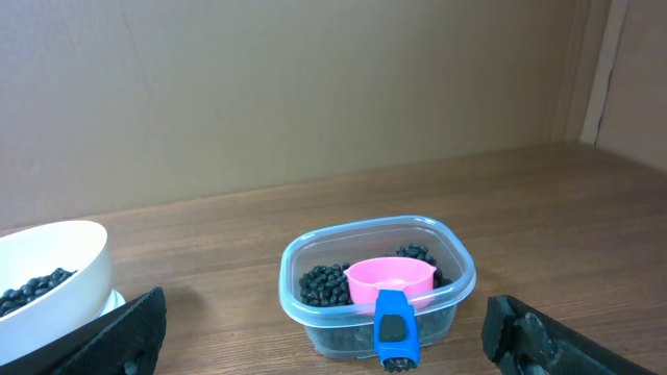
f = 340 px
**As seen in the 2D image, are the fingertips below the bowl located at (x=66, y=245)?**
yes

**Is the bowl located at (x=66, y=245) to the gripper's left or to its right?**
left

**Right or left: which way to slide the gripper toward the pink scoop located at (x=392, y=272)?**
right

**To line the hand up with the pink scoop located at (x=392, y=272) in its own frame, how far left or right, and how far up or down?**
right 5.7cm, down 13.2cm

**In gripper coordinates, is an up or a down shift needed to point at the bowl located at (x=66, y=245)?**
down

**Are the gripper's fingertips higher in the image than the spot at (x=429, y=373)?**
yes

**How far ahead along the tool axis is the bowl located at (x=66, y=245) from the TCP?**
23.1cm

